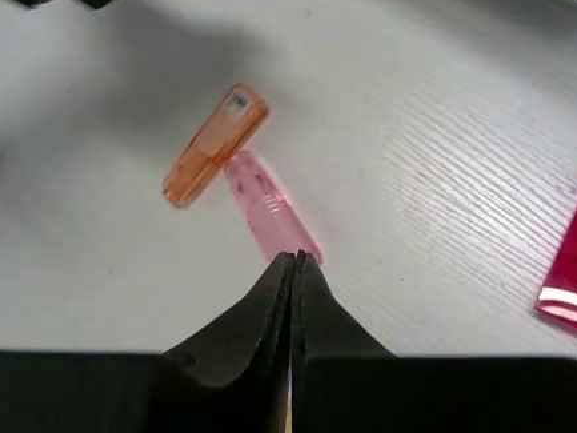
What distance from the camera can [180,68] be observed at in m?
0.355

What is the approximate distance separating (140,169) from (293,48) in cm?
12.7

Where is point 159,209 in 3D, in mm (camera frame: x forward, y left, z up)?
(335, 81, 4)

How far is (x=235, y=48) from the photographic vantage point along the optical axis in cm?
34.1

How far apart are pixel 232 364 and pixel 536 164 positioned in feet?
0.748

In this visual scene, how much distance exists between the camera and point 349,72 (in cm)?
30.5

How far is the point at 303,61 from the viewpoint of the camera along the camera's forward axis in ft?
1.046

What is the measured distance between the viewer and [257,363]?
77mm

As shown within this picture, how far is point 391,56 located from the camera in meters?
0.297

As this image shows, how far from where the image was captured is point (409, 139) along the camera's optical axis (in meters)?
0.283

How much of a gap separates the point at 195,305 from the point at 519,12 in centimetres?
24.6

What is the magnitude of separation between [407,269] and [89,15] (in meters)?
0.307

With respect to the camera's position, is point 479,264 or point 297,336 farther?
point 479,264

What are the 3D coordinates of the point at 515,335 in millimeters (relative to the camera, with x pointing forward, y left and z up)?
(242, -108, -56)

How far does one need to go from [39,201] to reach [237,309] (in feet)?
1.055

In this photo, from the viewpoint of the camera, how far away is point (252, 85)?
0.329 meters

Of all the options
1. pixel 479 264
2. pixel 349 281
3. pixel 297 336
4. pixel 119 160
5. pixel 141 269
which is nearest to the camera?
pixel 297 336

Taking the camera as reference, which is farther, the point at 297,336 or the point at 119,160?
the point at 119,160

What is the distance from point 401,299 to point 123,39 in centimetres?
27.1

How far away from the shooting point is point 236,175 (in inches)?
12.23

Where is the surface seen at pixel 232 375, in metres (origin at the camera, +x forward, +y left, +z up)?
(0.069, 0.007, -0.021)

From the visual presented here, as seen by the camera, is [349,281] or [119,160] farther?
[119,160]

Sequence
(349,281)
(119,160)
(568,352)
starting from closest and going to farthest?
(568,352) < (349,281) < (119,160)
